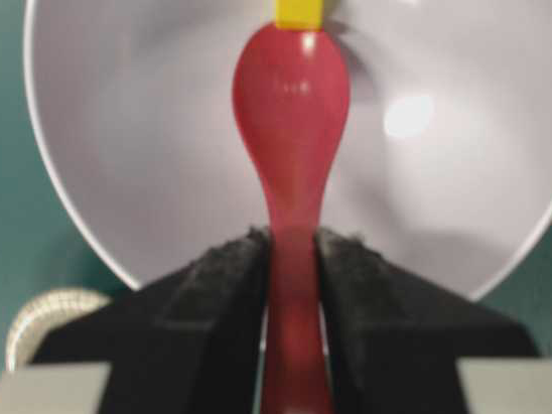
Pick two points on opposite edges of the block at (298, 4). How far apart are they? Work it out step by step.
Actual size ≈ 1.4 cm
Endpoints: (275, 3), (323, 7)
Apparent size = √((323 − 275)² + (7 − 3)²) = 48 px
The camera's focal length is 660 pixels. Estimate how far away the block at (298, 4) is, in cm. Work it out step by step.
Distance = focal length × actual size / apparent size = 660 × 1.4 / 48 = 19.2 cm
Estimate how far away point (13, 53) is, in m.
0.257
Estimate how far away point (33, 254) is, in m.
0.277
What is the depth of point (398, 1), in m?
0.219
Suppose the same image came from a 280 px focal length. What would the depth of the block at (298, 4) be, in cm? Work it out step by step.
Distance = focal length × actual size / apparent size = 280 × 1.4 / 48 = 8.2 cm
